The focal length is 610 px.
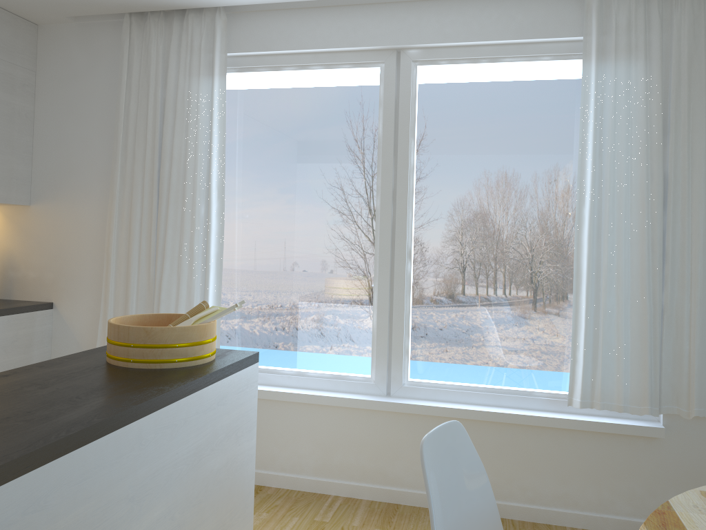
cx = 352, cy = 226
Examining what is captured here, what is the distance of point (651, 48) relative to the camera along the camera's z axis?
2.97m

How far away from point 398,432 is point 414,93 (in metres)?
1.84

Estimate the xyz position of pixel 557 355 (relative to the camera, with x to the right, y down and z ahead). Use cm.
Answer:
(106, 67, 317)

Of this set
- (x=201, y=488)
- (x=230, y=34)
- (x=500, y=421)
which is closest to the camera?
(x=201, y=488)

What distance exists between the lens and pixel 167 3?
3466 millimetres

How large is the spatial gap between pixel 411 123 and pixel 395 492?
1.99 m

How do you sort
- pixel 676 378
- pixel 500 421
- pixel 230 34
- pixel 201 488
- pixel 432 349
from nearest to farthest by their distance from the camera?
pixel 201 488, pixel 676 378, pixel 500 421, pixel 432 349, pixel 230 34

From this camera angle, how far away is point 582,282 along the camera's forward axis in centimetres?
302

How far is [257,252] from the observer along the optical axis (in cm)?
359

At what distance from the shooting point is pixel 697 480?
9.58ft

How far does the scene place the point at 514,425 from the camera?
3.13 meters

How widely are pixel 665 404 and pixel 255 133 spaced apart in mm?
2586

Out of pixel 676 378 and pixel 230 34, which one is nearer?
pixel 676 378

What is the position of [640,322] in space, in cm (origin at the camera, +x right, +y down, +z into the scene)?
(136, 46, 289)

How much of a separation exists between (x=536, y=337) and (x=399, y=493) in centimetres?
110

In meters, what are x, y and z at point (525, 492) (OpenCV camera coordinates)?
(0.88, 1.35, 3.10)

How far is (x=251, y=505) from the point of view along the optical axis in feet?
7.67

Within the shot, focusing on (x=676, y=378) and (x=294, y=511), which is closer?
(x=676, y=378)

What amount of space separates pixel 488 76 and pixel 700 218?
126 centimetres

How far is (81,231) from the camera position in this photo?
3771 millimetres

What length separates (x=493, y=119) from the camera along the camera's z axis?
3.29m

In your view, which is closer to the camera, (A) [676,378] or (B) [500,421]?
(A) [676,378]

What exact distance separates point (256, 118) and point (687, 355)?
8.50ft
